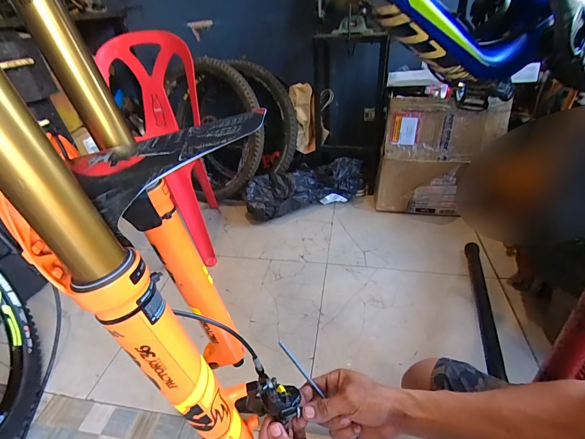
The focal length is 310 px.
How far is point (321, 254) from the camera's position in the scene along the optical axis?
4.130 feet

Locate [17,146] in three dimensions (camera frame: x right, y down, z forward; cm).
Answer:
(-15.3, -4.1, 17.3)

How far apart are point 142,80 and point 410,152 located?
1.120 m

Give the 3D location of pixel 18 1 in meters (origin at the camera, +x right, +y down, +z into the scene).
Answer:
(-0.215, -0.171, 0.244)

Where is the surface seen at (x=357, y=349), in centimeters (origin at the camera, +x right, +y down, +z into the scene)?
(19.1, 38.3, 91.3)

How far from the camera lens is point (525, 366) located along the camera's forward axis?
86.0 cm

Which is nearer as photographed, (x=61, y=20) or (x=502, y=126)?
(x=61, y=20)

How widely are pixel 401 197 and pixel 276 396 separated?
1.150 m

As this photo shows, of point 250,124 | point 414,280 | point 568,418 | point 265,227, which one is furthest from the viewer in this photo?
point 265,227

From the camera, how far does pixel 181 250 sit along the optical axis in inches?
15.38

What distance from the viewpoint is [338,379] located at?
0.444 m

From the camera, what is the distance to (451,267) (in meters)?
1.157

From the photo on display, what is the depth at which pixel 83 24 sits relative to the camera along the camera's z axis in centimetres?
146.0

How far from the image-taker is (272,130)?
1.625 m

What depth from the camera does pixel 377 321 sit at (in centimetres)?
97.8

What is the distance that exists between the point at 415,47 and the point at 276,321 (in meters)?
0.850

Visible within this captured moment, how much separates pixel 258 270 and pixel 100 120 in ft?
3.184

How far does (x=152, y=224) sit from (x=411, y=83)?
1277 millimetres

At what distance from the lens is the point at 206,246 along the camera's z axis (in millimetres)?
1246

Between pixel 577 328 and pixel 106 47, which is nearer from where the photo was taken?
pixel 577 328

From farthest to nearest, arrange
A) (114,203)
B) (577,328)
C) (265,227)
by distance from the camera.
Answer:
(265,227) > (577,328) > (114,203)

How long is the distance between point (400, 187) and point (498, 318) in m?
0.612
